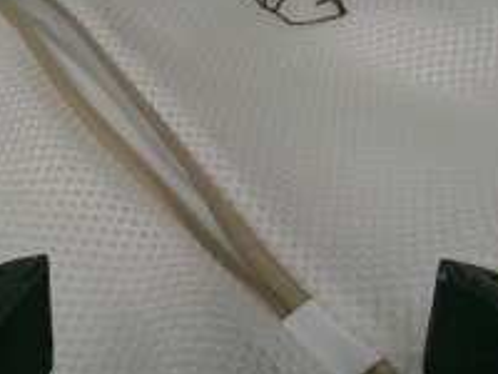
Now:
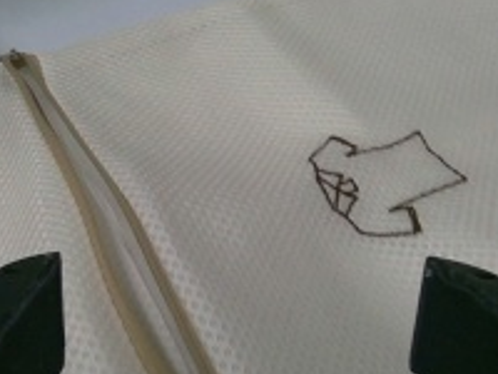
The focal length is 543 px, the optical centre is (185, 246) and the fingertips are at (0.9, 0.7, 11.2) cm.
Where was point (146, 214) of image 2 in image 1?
[95, 26]
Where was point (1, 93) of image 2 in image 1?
out of view
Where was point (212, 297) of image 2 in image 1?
[170, 85]
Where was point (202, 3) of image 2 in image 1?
out of view
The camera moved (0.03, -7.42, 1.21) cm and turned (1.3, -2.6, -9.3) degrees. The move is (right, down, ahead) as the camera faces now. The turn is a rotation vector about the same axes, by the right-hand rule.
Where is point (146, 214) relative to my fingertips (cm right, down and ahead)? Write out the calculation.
Same point in image 1: (95, 26)
Lens distortion: small
Without the rotation = (95, 26) rotated by (-1.3, 2.6, 9.3) degrees = (156, 32)
Shift in y = 32 - 214 = -182 px
Pixels from centre = 32 - 246 = -214 px
Depth = (focal length * move down - pixels from centre * move ahead) / shift = (543 * (-7.42) - (-214) * 1.21) / (-182) = (-4029.06 - (-258.94)) / (-182) = -3770.12 / (-182) = 20.7 cm
Right of the camera = (x - centre x) * depth / focal length = (146 - 185) * 20.7 / 543 = -1.5 cm
Down from the camera = (y - centre y) * depth / focal length = (214 - 246) * 20.7 / 543 = -1.2 cm
Offset = (right, down, depth) - fingertips = (-1.5, -1.2, 20.7) - (0.9, 0.7, 11.2) = (-2.4, -1.9, 9.5) cm
Between the fingers? no
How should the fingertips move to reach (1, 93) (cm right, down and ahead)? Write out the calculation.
Same point in image 1: out of view, so can't triangulate
Depth ≈ 25.5 cm
Right of the camera = (x - centre x) * depth / focal length = (1 - 185) * 25.5 / 543 = -8.6 cm
Down from the camera = (y - centre y) * depth / focal length = (93 - 246) * 25.5 / 543 = -7.2 cm
Offset = (right, down, depth) - fingertips = (-8.6, -7.2, 25.5) - (0.9, 0.7, 11.2) = (-9.5, -7.9, 14.3) cm
Between the fingers? no
